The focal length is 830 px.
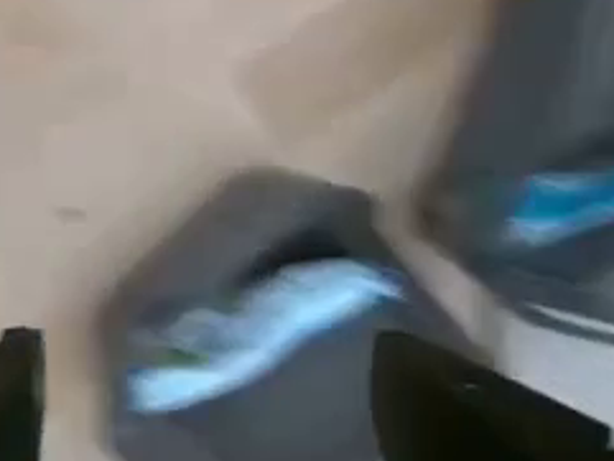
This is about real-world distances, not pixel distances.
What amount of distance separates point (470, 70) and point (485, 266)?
0.306 feet

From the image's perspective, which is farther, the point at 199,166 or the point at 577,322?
the point at 577,322

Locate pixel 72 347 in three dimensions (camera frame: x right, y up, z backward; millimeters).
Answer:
(-108, -54, -368)

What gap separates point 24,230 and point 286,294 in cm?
11.8

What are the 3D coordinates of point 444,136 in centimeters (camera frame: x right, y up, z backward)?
(6.3, 4.5, -41.6)

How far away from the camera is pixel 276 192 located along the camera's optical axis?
1.264ft

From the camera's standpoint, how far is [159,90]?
35.0 cm

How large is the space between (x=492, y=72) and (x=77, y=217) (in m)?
0.207

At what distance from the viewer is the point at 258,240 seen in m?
0.376

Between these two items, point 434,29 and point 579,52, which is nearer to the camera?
point 434,29

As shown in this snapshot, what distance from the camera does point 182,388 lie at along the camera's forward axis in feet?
1.167

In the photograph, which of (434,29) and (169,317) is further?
(434,29)

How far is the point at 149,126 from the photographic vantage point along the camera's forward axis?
35.3 centimetres

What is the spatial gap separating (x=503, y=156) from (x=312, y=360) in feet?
0.441

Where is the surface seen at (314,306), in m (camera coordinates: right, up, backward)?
(0.002, -0.034, -0.375)

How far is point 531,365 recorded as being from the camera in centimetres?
47.9

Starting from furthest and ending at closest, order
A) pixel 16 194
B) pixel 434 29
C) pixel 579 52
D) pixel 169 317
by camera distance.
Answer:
pixel 579 52 → pixel 434 29 → pixel 169 317 → pixel 16 194

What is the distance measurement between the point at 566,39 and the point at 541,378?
182 millimetres

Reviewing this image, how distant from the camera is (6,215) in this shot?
33.7cm

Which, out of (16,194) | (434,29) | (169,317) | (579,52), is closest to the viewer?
(16,194)

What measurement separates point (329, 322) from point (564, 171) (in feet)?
0.430

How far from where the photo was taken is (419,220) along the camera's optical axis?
1.391 ft

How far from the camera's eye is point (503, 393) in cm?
9.1
